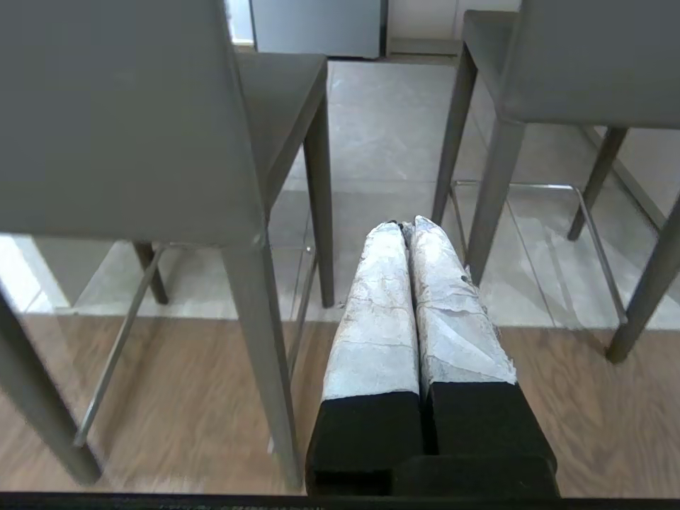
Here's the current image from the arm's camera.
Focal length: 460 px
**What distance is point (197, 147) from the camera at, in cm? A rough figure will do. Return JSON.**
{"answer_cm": 36}

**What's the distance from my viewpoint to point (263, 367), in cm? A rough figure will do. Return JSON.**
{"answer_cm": 56}

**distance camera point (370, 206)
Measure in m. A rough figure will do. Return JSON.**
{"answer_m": 1.37}

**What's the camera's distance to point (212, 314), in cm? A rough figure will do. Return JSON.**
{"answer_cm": 105}

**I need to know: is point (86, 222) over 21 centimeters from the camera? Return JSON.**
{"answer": true}

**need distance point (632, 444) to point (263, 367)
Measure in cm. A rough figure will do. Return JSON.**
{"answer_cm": 70}

